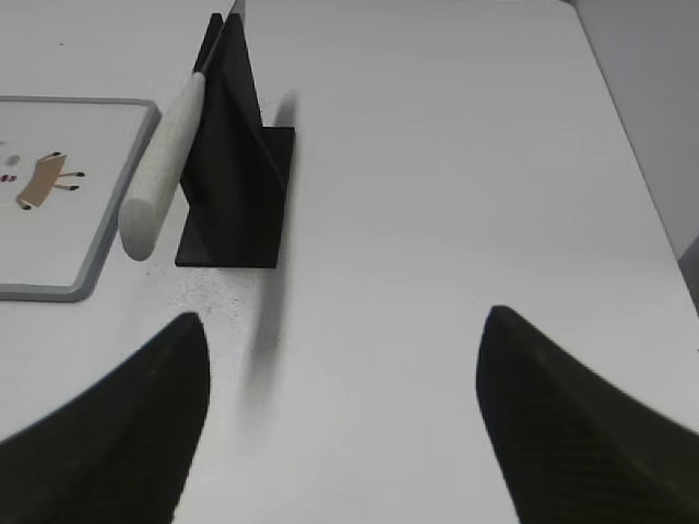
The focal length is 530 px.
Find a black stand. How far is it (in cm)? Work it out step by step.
Position in the image: (238, 163)
Edge pixels: (224, 267), (250, 63)
Apparent size = sqrt((250 - 224)^2 + (267 - 63)^2) = 206 px
Physical size ≈ 16.9 cm
Distance from the camera = focal length * physical size / apparent size = 530 * 16.9 / 206 = 43.5 cm
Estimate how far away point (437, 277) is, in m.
0.399
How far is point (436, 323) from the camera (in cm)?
37.8
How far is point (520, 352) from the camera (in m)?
0.098
